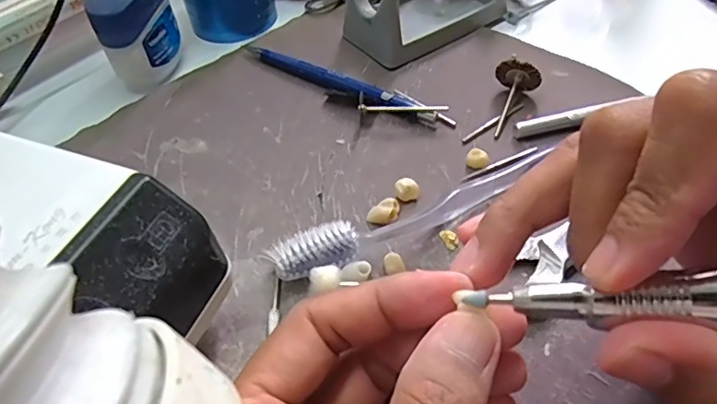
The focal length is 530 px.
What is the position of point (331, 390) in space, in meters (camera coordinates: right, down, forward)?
(-0.008, 0.053, 0.148)

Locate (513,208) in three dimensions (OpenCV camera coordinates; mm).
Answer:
(41, 2, 142)

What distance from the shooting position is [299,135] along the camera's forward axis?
0.930 ft

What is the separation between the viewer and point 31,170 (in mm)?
177

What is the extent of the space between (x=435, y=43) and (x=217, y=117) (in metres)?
0.137

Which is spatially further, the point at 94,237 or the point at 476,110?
the point at 476,110

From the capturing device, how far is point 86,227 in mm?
159

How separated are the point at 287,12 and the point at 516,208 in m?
0.284

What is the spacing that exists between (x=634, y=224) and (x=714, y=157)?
0.76 inches

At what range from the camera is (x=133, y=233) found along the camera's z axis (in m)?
0.164

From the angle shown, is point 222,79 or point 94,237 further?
point 222,79

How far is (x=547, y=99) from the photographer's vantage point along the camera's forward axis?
290mm

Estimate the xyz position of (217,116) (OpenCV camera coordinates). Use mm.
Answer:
(-79, -48, 297)

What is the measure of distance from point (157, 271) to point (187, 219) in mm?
20

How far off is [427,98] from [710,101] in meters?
0.197

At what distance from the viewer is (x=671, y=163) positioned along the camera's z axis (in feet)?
0.352

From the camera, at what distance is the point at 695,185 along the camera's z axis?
0.345ft

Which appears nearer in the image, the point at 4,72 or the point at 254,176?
the point at 254,176

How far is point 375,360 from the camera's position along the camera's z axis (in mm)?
151

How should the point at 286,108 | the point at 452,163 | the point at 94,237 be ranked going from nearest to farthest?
the point at 94,237 < the point at 452,163 < the point at 286,108

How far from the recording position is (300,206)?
24.9cm

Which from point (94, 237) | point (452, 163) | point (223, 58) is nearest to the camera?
point (94, 237)
